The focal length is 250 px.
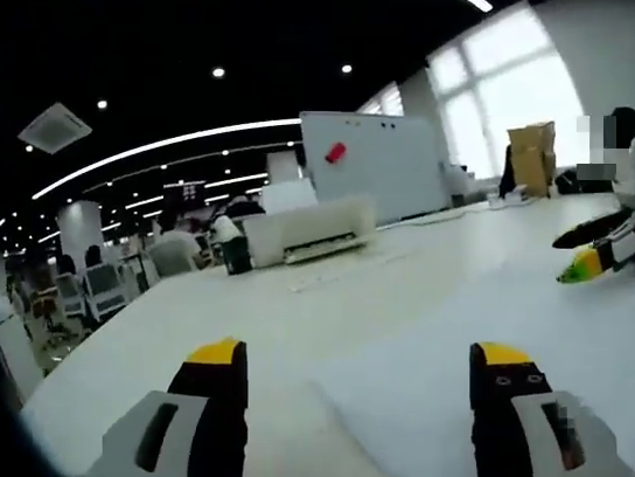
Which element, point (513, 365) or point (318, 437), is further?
point (318, 437)

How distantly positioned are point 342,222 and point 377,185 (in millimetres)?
518

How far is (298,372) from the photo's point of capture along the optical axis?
18.3cm

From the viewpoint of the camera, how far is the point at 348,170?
113.7 centimetres

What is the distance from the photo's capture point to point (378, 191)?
119.5 cm

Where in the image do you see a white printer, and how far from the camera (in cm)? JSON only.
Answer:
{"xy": [308, 230], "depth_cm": 74.1}

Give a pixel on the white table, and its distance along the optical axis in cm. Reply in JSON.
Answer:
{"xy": [250, 312], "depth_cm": 35.3}

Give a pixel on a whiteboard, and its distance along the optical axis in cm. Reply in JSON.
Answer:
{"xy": [384, 160], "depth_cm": 121.3}

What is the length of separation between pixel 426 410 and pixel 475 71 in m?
3.045

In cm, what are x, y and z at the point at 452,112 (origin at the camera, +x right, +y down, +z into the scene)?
(154.4, -149.3, 231.1)

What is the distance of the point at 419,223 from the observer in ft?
3.133

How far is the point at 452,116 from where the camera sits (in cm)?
232.4

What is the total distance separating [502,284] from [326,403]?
238 millimetres

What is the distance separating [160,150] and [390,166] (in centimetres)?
450.0

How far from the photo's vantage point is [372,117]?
119.3 centimetres

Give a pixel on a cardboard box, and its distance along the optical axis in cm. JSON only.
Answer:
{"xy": [532, 158], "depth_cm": 97.2}

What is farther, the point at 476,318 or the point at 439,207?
the point at 439,207

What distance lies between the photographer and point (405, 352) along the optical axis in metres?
0.175

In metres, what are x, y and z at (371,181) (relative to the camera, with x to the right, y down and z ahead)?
(0.267, -0.282, 1.183)

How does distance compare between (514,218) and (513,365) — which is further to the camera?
(514,218)

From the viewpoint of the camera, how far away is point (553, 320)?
0.124 meters
